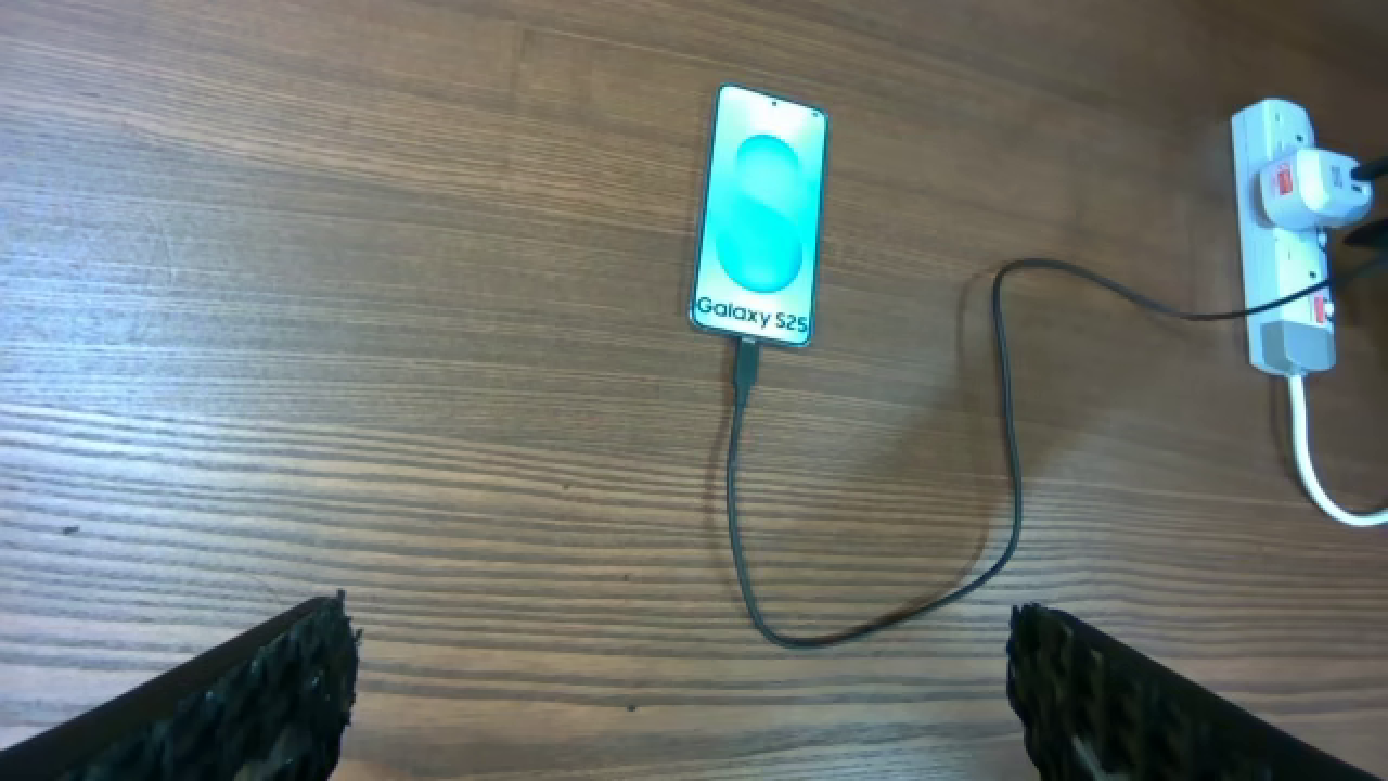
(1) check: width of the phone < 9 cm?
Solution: yes
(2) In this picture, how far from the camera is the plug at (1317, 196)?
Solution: ~47.2 cm
